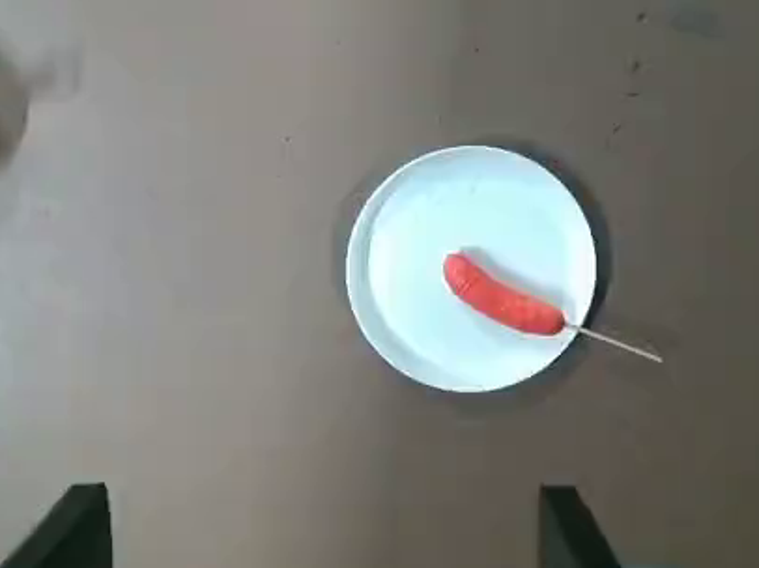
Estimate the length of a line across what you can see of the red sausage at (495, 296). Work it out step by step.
Real size ~ 9.4 cm
Edge pixels: (443, 266), (556, 332)
Size in the image = sqrt((556 - 443)**2 + (332 - 266)**2) = 131 px
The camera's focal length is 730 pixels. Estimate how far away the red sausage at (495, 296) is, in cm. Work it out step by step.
Distance = focal length * real size / size in the image = 730 * 9.4 / 131 = 52.4 cm
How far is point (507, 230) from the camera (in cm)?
54.2
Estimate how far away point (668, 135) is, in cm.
53.5
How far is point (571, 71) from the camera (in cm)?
53.2
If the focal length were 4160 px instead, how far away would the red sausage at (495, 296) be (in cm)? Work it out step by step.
Distance = focal length * real size / size in the image = 4160 * 9.4 / 131 = 298.5 cm
